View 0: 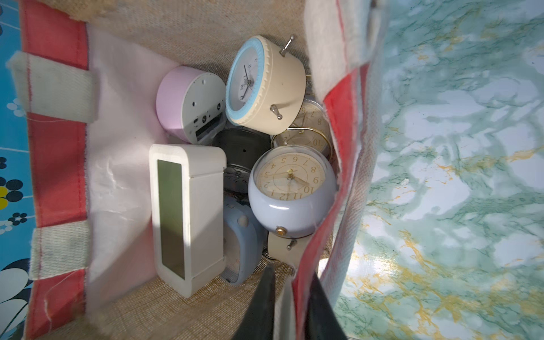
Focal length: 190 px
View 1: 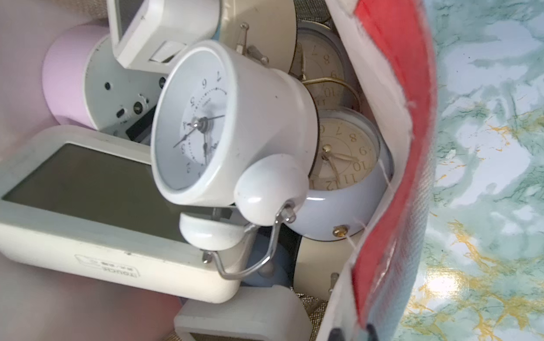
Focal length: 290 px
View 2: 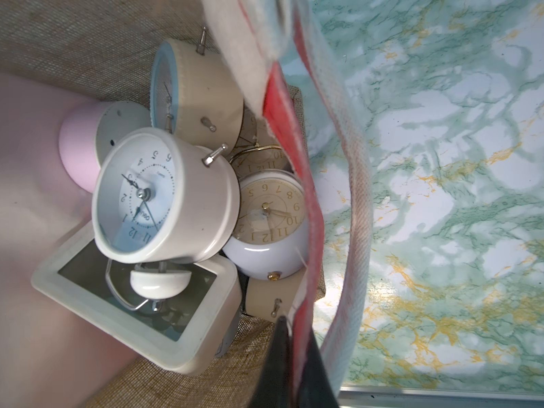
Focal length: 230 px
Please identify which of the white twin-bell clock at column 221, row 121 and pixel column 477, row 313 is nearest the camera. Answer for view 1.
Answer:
The white twin-bell clock at column 221, row 121.
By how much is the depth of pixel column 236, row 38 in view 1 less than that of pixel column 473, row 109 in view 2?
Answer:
7.1 centimetres.
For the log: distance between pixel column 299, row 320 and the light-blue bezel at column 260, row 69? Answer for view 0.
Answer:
16.5 centimetres.
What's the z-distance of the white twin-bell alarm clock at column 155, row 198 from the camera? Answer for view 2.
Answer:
14.6 centimetres.
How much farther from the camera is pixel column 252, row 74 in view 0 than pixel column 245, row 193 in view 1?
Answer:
5.7 centimetres.
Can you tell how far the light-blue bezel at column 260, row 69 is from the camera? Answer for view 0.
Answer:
16.7 centimetres.
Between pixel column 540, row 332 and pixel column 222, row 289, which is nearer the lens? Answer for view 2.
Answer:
Pixel column 222, row 289.
